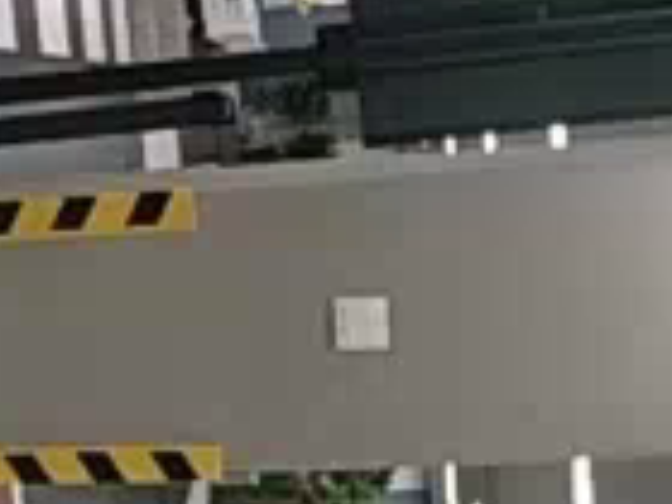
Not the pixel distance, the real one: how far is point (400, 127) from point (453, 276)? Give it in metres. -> 0.75 metres
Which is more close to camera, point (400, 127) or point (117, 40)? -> point (400, 127)
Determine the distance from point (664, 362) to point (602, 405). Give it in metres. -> 0.17 metres
